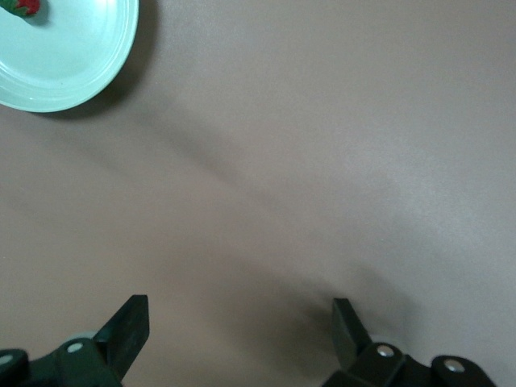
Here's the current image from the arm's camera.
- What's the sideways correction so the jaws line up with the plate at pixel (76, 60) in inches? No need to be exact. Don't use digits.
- Six inches left
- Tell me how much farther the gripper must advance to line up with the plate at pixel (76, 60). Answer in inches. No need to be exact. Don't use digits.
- Six inches
